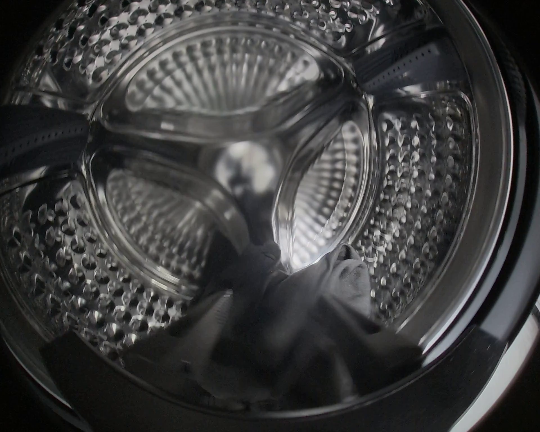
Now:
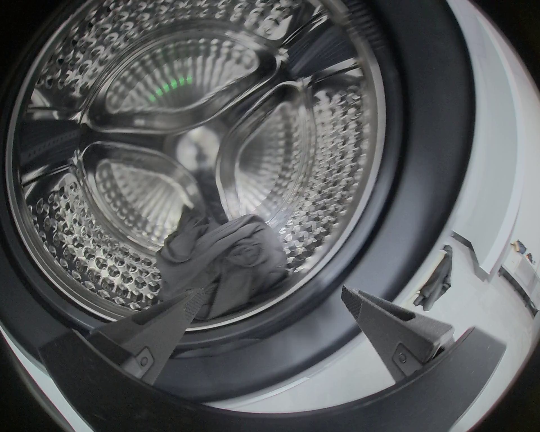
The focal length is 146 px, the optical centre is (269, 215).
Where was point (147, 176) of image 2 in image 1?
[172, 196]
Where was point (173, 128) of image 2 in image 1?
[212, 137]
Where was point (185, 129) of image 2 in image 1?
[229, 141]
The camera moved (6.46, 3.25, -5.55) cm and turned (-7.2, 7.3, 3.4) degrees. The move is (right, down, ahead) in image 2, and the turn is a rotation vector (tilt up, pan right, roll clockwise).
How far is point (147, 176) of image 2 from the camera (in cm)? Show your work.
Same point in image 1: (172, 196)
Lens distortion: too large to triangulate
Depth by eye ≈ 21.7 cm
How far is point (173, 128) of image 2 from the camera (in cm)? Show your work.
Same point in image 1: (212, 137)
Lens distortion: too large to triangulate
Depth by eye ≈ 19.8 cm
